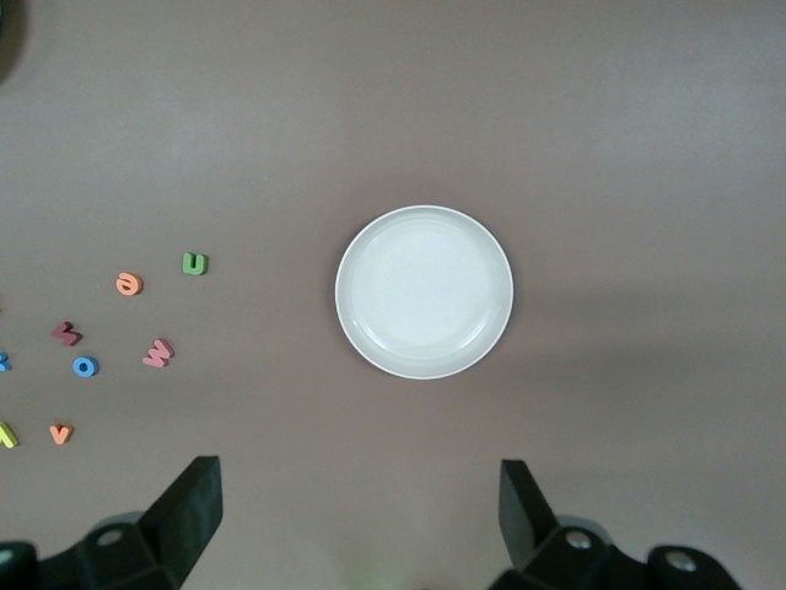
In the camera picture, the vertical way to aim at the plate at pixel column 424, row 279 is up.
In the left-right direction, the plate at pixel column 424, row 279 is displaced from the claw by 4.7 centimeters to the right.
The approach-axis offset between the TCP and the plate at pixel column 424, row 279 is 38.8 centimeters.
